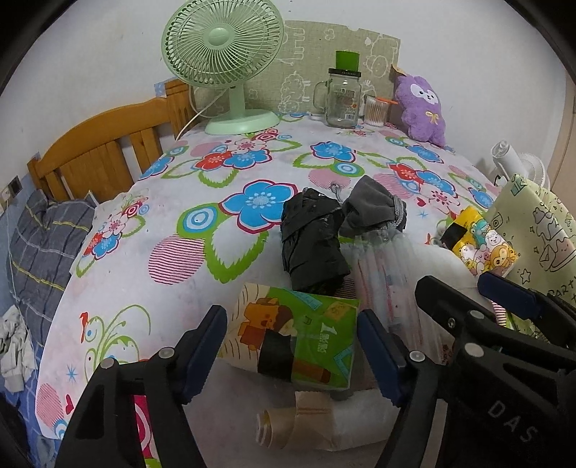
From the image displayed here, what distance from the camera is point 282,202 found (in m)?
0.23

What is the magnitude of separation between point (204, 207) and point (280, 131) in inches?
10.46

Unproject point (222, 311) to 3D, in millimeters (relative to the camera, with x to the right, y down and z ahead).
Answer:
(-34, 30, 104)

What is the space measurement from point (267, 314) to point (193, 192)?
196 millimetres

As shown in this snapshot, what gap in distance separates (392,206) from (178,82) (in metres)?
0.58

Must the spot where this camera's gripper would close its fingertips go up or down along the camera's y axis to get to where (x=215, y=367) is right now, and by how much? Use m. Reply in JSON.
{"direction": "down", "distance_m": 0.036}

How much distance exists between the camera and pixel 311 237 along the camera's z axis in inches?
5.94

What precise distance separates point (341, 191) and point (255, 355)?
0.20 meters

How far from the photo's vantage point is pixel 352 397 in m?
0.10

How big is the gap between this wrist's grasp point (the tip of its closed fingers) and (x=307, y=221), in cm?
6.3

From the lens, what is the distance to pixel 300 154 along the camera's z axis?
0.31 m

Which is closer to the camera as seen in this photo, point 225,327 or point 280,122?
point 225,327

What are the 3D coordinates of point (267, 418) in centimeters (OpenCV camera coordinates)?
(-1.1, 8.2, 8.7)

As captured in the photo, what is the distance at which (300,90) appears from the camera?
0.47 meters

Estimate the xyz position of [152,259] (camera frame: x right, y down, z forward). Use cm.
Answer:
(-12.6, 0.7, 17.3)

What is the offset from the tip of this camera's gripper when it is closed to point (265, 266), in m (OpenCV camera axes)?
(-0.019, -0.023, 0.041)

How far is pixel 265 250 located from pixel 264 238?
0.01 meters

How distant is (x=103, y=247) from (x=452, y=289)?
304 millimetres

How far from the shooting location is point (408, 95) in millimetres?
392

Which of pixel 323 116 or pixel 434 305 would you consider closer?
pixel 434 305

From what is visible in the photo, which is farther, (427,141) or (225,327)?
(427,141)

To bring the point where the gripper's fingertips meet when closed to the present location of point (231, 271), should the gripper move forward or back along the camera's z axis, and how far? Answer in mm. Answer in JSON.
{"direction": "forward", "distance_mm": 36}

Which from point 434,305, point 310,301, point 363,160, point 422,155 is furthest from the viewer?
point 422,155

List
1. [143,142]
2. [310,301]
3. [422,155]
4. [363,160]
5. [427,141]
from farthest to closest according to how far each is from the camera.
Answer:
[143,142], [427,141], [422,155], [363,160], [310,301]

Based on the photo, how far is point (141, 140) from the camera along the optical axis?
0.49m

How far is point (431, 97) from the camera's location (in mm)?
376

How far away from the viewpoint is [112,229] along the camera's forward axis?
20.2cm
